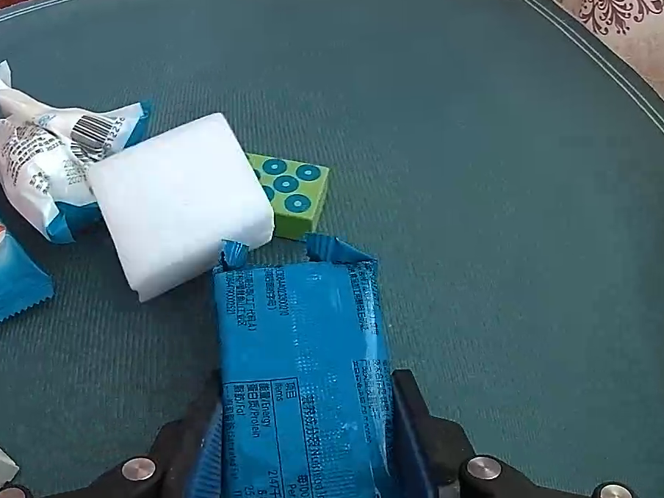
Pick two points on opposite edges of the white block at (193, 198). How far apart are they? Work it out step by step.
True size ≈ 5.0 cm
Opposite edges: (111, 235), (253, 173)
Apparent size = sqrt((253 - 111)^2 + (235 - 173)^2) = 155 px
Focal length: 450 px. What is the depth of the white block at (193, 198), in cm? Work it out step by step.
Depth = focal length * true size / apparent size = 450 * 5.0 / 155 = 14.5 cm
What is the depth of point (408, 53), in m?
0.267
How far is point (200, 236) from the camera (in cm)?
13.5
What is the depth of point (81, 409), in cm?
12.9
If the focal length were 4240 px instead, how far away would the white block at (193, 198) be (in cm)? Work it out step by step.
Depth = focal length * true size / apparent size = 4240 * 5.0 / 155 = 136.8 cm
